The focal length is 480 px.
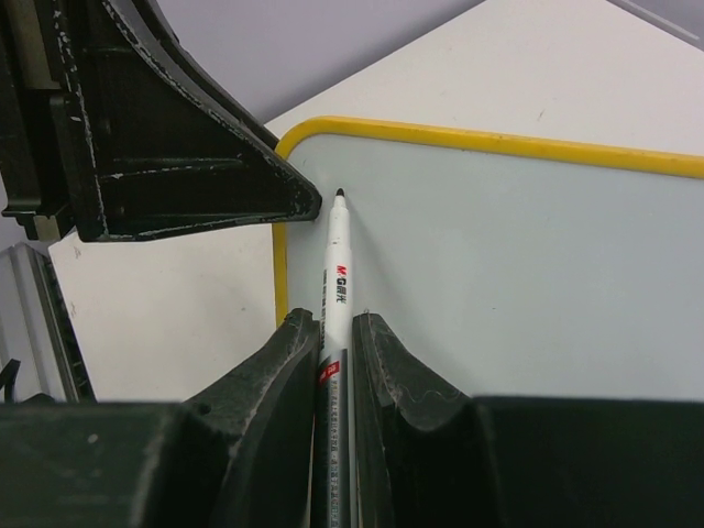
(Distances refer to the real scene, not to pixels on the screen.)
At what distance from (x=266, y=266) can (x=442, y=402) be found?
1.280 feet

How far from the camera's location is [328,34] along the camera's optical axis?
21.24 inches

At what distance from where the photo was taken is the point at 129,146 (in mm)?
159

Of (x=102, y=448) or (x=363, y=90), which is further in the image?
(x=363, y=90)

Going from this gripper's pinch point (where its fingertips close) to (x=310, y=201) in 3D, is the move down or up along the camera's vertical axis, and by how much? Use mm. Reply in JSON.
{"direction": "up", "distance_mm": 42}

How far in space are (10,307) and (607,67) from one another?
675 mm

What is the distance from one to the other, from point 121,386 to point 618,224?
0.406 metres

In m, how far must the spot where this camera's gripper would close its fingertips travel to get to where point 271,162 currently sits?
0.066

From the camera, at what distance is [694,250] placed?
152 millimetres

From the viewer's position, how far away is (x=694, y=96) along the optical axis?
482 mm

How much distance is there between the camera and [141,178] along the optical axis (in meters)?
0.164

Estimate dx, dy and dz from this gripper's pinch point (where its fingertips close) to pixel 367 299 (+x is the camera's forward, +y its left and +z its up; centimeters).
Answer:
(5.1, -1.2, 0.3)

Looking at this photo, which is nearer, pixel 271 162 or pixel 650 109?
pixel 271 162

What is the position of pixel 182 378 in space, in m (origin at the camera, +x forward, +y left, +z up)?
(0.409, 0.147, -0.099)

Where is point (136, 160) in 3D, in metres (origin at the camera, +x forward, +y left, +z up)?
(0.162, 0.074, 0.036)

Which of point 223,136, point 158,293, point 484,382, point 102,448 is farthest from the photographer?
point 158,293

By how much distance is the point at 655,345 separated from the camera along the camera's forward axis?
6.60 inches

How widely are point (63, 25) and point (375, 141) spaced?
0.343 feet

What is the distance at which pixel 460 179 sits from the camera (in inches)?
6.66

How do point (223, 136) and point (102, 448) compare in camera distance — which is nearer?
point (102, 448)

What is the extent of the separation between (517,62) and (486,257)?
0.453m

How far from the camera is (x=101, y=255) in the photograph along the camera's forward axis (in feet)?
1.611

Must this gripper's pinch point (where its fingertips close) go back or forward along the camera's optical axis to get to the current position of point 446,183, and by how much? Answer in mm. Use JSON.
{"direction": "forward", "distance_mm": 22}

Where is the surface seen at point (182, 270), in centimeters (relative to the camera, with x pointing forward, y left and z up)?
(46.8, 16.8, -0.6)

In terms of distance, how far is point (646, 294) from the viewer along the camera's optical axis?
162 mm

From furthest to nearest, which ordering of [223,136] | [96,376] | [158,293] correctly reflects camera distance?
[158,293], [96,376], [223,136]

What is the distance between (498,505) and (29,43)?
166mm
